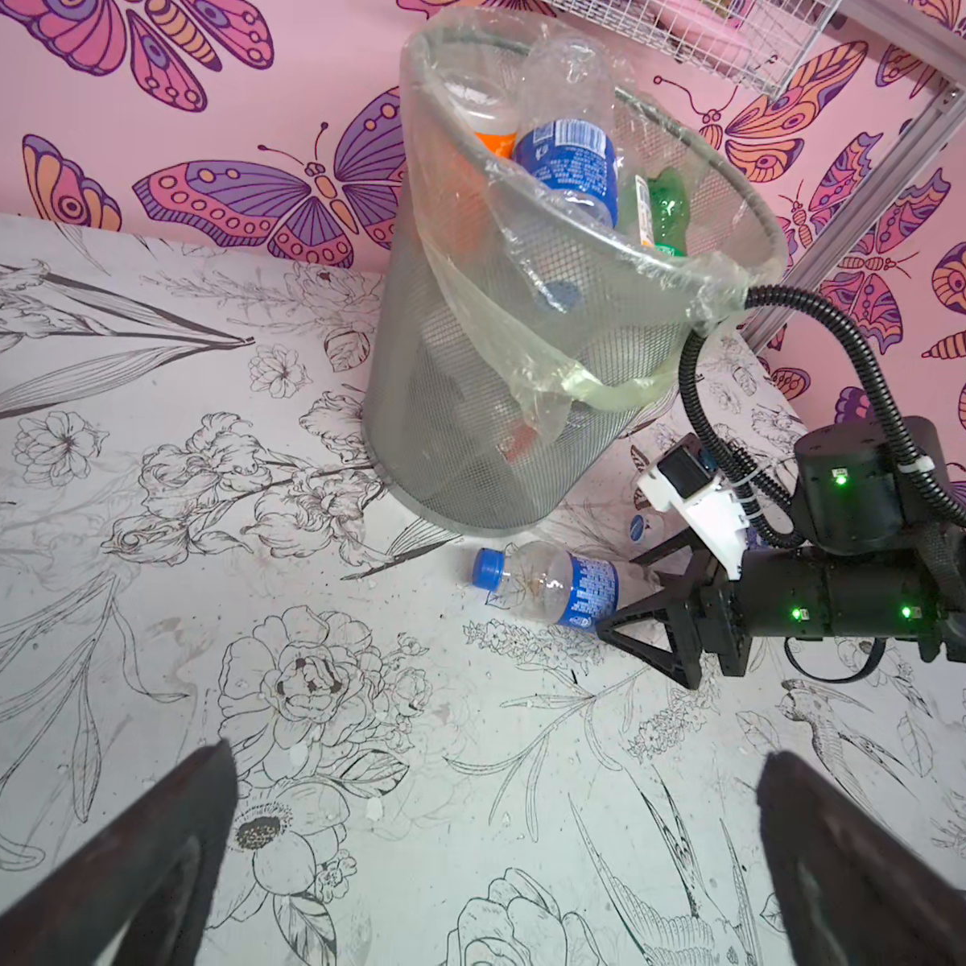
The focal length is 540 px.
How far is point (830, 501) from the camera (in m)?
0.305
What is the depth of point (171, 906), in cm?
7.9
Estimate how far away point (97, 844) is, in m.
0.069
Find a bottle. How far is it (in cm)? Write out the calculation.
Position in the image: (564, 588)
Edges: (553, 622), (571, 553)
Apparent size = √((571 − 553)² + (622 − 553)²) = 71 px
Real size ≈ 5.6 cm
Depth = focal length × real size / apparent size = 540 × 5.6 / 71 = 42.6 cm
